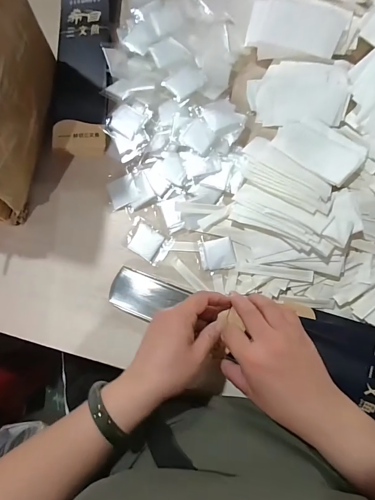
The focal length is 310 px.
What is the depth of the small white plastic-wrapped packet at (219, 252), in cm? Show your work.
Edges: (200, 259), (234, 252)
Physical span ≈ 4.6 cm
Span in the image = √((234 − 200)² + (259 − 252)²) = 35 px
Distance from the camera = focal length × physical span / span in the image = 310 × 4.6 / 35 = 40.7 cm
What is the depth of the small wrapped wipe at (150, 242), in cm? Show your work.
Edges: (129, 231), (166, 255)
Physical span ≈ 6.0 cm
Span in the image = √((166 − 129)² + (255 − 231)²) = 44 px
Distance from the camera = focal length × physical span / span in the image = 310 × 6.0 / 44 = 42.3 cm
